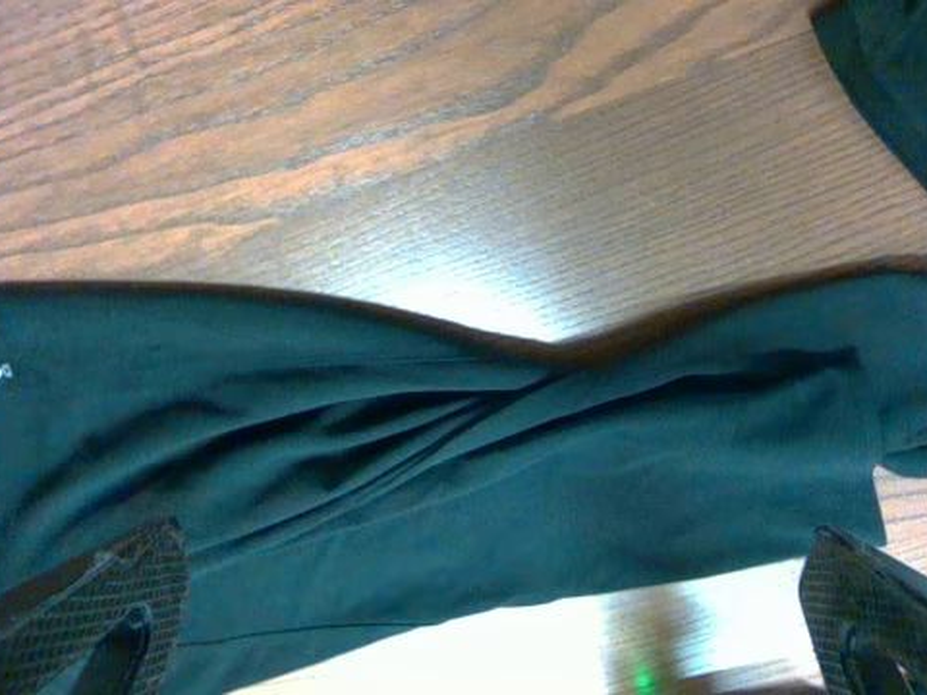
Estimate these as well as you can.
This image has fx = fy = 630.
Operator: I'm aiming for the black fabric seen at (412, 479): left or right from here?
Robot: Left.
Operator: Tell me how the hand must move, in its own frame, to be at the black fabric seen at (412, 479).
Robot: 45 millimeters to the left / 133 millimeters down / 203 millimeters forward.
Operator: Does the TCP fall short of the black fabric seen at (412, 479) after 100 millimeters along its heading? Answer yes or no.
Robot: Yes.
